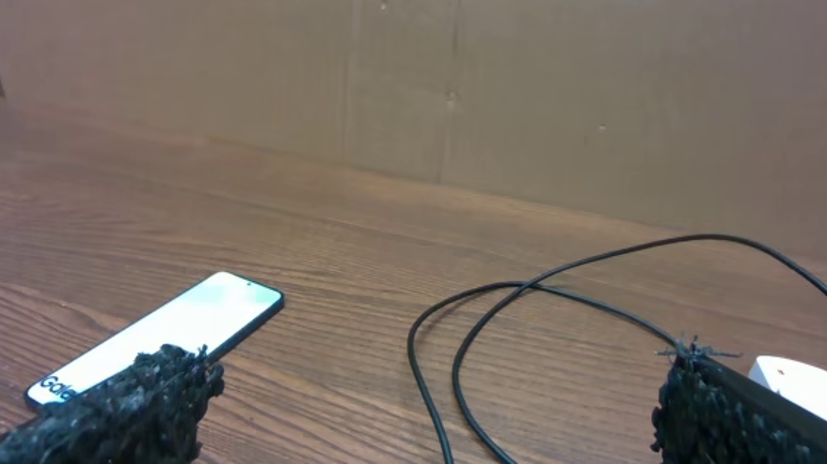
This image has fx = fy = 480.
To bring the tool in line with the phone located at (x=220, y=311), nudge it left.
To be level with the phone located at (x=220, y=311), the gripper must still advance 22.8 centimeters.
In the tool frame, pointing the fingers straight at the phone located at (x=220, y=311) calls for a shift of 17.3 centimeters left and 16.4 centimeters down.
